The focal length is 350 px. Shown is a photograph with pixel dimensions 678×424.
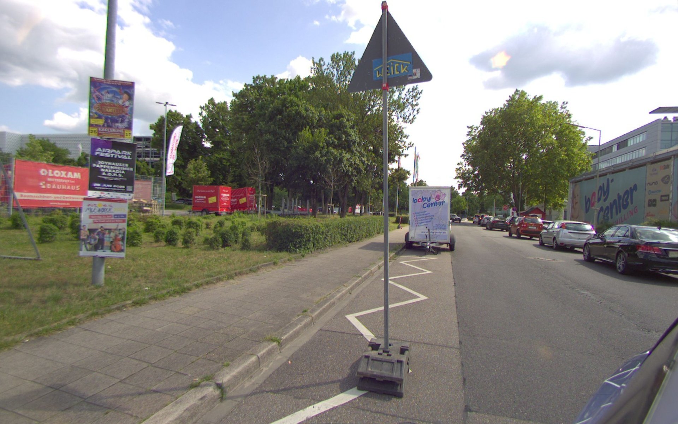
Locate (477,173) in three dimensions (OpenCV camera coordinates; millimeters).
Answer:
(25148, -5767, 61458)

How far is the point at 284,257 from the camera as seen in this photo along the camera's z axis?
8.93 meters

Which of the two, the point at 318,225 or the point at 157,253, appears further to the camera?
the point at 318,225

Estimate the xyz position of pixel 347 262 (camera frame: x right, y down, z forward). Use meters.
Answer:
(0.35, 1.39, 9.27)

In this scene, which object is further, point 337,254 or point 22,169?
point 22,169

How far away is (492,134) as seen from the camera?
185ft

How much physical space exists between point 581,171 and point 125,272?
62936mm

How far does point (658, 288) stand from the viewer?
8.07 metres

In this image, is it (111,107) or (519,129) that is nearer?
(111,107)

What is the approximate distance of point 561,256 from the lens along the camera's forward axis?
13.3m

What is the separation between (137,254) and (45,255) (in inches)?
67.7

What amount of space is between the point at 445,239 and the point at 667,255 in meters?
6.18

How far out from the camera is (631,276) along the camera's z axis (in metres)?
9.49

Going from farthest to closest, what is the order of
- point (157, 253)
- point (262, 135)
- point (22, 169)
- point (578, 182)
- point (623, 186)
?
1. point (578, 182)
2. point (623, 186)
3. point (262, 135)
4. point (22, 169)
5. point (157, 253)

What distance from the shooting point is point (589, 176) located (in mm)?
42887

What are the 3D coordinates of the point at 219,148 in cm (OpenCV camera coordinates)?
(-2426, -1205, 7365)

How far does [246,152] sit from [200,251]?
1803 inches

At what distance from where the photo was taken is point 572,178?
157 ft

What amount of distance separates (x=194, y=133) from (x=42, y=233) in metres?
71.2

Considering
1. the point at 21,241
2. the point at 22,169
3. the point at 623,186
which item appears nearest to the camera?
the point at 21,241

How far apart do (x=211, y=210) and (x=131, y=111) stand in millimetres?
22218

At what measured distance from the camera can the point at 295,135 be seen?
104 feet

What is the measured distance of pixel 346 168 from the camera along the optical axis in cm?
3035
